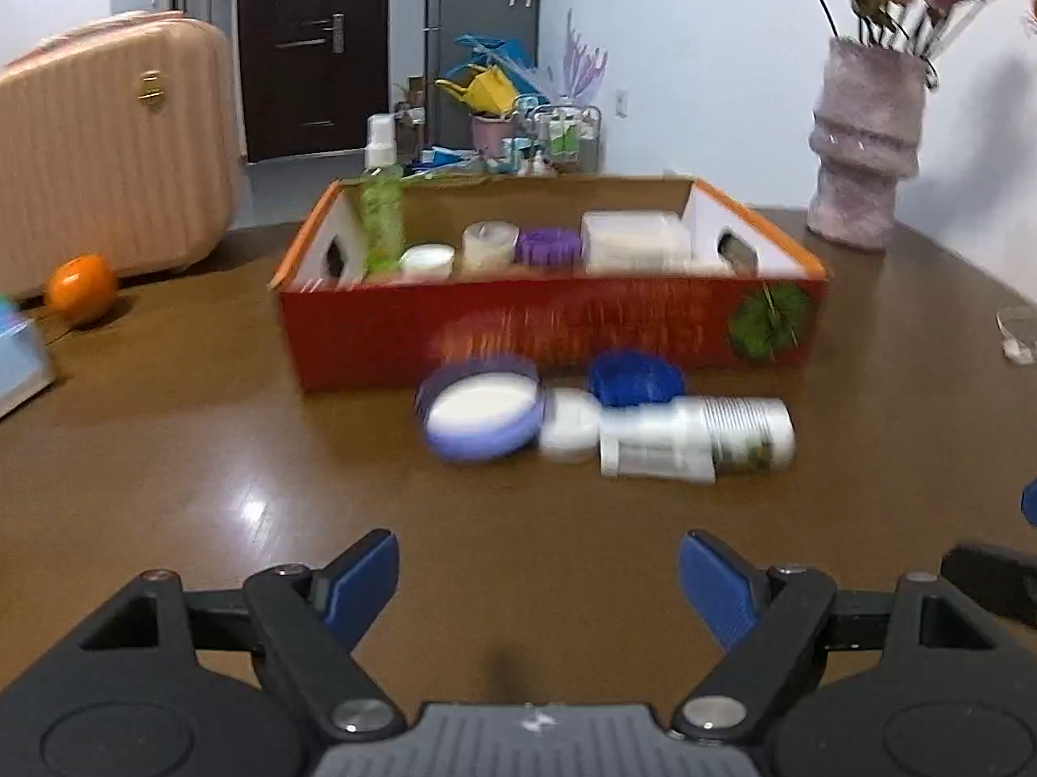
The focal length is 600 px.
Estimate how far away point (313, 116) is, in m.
4.046
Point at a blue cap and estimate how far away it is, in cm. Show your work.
Location: (636, 378)
Opposite edges: (586, 382), (682, 372)
Size in the image = √((682 - 586)² + (382 - 372)²) = 97 px
Actual size ≈ 5.4 cm
Depth = focal length × actual size / size in the image = 600 × 5.4 / 97 = 33.4 cm
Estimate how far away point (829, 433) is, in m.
0.320
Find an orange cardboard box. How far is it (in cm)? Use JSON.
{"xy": [544, 333], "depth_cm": 33.0}
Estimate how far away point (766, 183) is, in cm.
112.8
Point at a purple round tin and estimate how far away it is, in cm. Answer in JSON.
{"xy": [481, 411], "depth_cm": 29.6}
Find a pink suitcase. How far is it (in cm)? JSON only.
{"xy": [89, 152], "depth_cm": 37.7}
